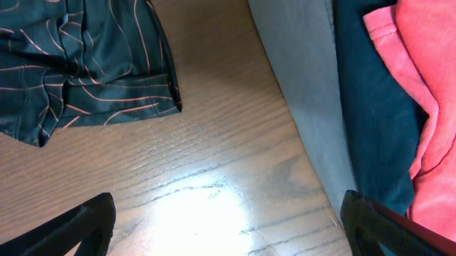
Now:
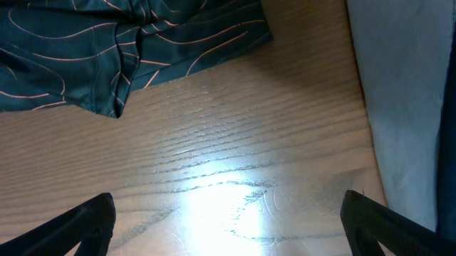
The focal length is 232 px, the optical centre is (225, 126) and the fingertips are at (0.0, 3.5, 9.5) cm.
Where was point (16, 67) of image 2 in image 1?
out of view
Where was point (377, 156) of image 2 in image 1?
[303, 143]
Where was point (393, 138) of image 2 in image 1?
[310, 124]
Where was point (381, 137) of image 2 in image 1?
[302, 126]
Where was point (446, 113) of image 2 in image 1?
[343, 99]
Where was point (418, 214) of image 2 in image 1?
[341, 185]
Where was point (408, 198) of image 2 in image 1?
[331, 172]
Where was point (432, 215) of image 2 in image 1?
[353, 184]
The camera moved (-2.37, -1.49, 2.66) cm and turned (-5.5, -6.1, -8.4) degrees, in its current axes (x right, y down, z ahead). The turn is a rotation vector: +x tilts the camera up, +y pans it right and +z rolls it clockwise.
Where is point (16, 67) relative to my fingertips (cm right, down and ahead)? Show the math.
Same point in image 1: out of view, so can't triangulate
Depth: about 19.4 cm
Right of the camera: about -17.8 cm
Down from the camera: about -5.1 cm
Offset = (right, down, depth) - fingertips = (-17.8, -5.1, 19.4) - (0.0, 3.5, 9.5) = (-17.8, -8.6, 9.9) cm
Would closing now pinch that exact spot? no
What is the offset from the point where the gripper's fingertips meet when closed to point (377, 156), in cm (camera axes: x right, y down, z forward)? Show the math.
Same point in image 1: (303, 143)
Lens distortion: small
Without the rotation = (303, 143) rotated by (5.5, 6.1, 8.4) degrees = (329, 134)
Disparity in x = 329 - 377 = -48 px
Pixels from centre = 329 - 225 = 104 px
Depth = (focal length * move right - pixels from centre * move ahead) / disparity = (232 * (-2.37) - 104 * 2.66) / (-48) = (-549.84 - 276.64) / (-48) = -826.48 / (-48) = 17.2 cm
Right of the camera = (x - centre x) * depth / focal length = (377 - 225) * 17.2 / 232 = 11.3 cm
Down from the camera = (y - centre y) * depth / focal length = (156 - 126) * 17.2 / 232 = 2.2 cm
Offset = (right, down, depth) - fingertips = (11.3, 2.2, 17.2) - (0.0, 3.5, 9.5) = (11.3, -1.3, 7.7) cm
Would closing now pinch that exact spot? no
